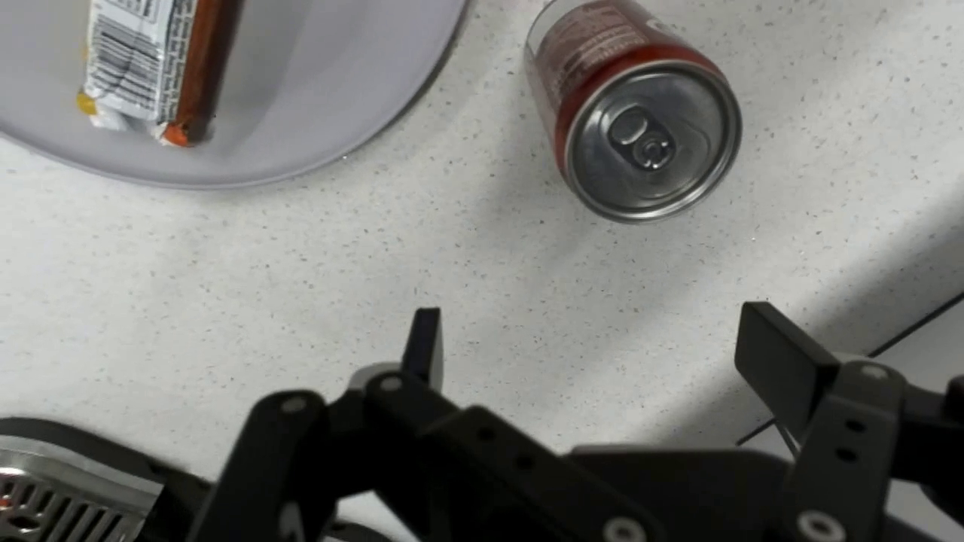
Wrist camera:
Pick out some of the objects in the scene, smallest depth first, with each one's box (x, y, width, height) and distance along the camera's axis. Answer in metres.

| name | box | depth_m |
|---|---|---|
| red soda can | [525, 0, 217, 223] | 0.163 |
| snack bar wrapper | [77, 0, 163, 147] | 0.216 |
| gray plate | [0, 0, 464, 188] | 0.248 |

